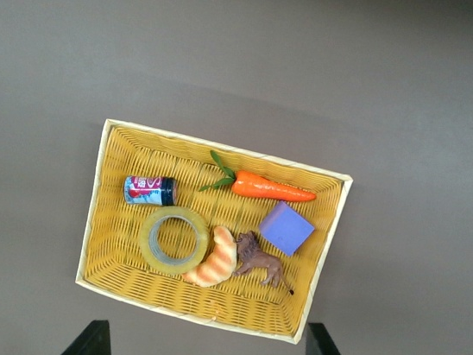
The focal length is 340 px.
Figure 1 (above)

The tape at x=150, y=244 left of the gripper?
Yes.
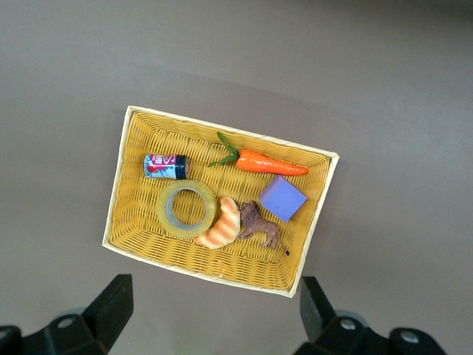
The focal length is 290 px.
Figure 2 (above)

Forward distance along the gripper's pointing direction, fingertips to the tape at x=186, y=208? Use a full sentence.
The approach-axis offset between the TCP and the tape at x=186, y=208 is 43.4 cm.
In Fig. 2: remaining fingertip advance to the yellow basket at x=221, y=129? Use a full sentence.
The fingertips would draw level with the yellow basket at x=221, y=129 after a forward move of 36.3 cm.
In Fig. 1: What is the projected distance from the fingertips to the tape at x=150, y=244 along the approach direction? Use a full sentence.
Along the tool axis, the tape at x=150, y=244 sits beyond the tool tip by 38.4 cm.
